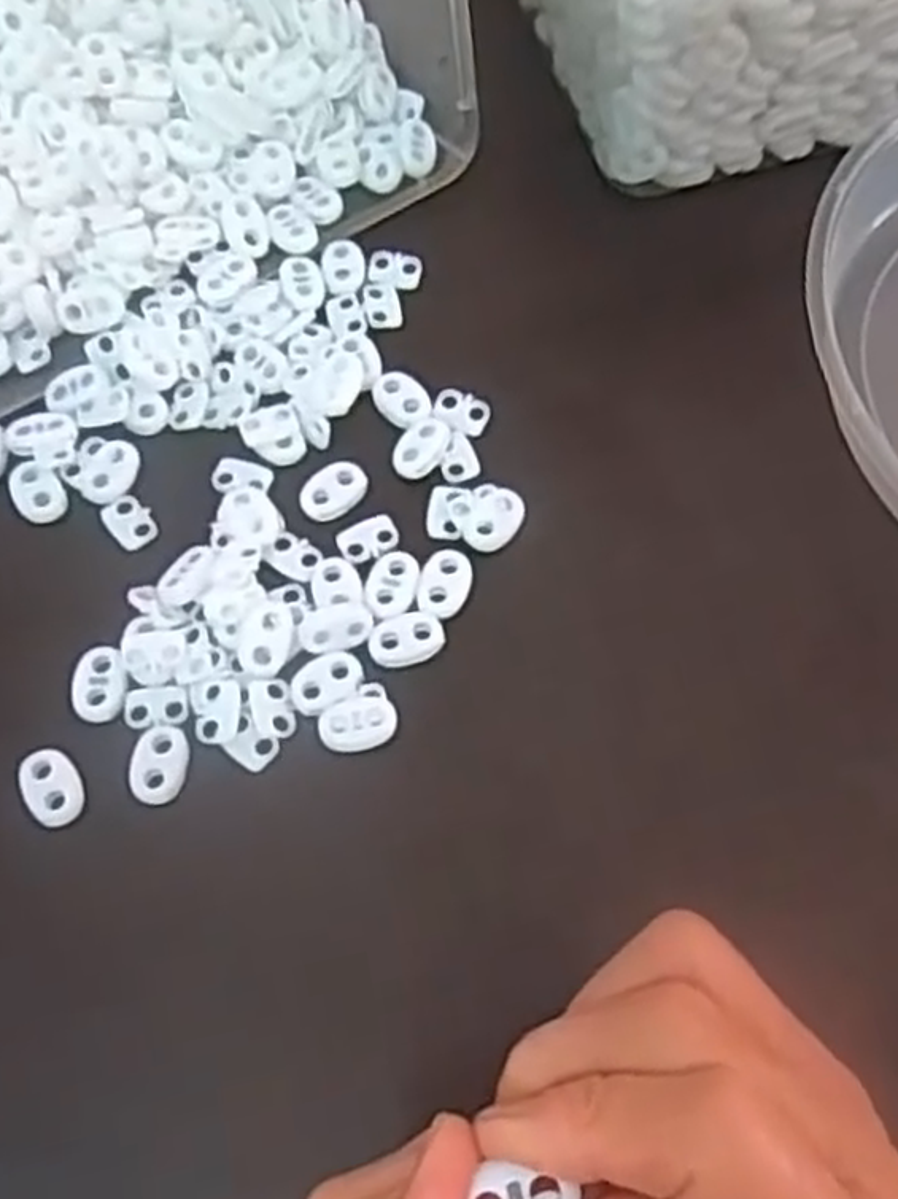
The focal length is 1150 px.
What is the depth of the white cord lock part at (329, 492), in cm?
36.6
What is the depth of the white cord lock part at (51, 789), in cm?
32.2
